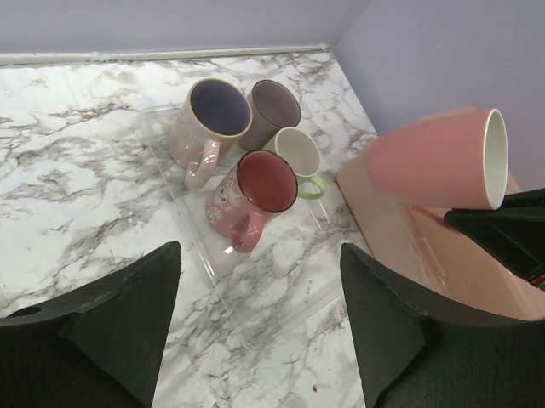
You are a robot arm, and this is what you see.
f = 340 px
1. Suppose a check flags an error unless the mug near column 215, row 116 sits right of the gripper from the camera's view. Would the check pass?
no
2. Which side of the mug do I put my fingers on to slide it farther from the gripper, left or right, in the camera view?
right
